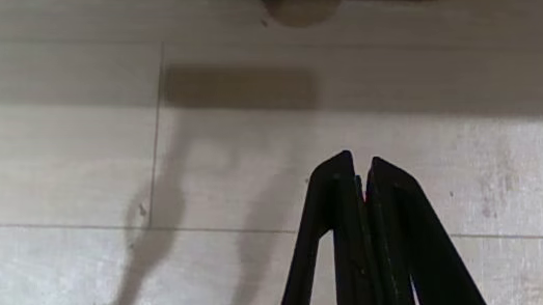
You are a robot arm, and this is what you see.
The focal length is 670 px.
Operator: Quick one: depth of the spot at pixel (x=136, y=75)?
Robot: About 28.0 inches.
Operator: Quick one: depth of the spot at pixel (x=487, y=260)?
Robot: About 25.2 inches.
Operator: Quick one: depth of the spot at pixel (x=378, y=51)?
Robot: About 27.7 inches.
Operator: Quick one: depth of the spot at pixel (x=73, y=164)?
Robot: About 27.2 inches.
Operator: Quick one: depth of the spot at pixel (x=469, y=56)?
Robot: About 27.4 inches.
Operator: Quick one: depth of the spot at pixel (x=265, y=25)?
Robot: About 28.2 inches.
